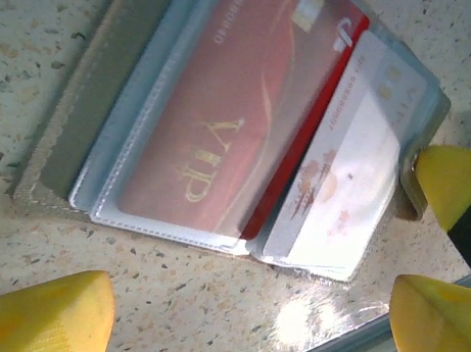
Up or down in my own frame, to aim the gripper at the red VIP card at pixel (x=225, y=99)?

Up.

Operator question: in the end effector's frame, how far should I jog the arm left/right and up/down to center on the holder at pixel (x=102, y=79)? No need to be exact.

4 cm left, 4 cm up.

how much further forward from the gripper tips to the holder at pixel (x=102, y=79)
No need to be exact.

3 cm.

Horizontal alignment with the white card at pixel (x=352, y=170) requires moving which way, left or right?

Right.

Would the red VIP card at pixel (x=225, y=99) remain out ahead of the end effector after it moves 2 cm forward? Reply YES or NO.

YES.

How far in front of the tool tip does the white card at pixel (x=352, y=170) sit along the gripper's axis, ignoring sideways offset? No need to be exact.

7 cm.

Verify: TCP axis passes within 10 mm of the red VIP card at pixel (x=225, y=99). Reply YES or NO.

NO.

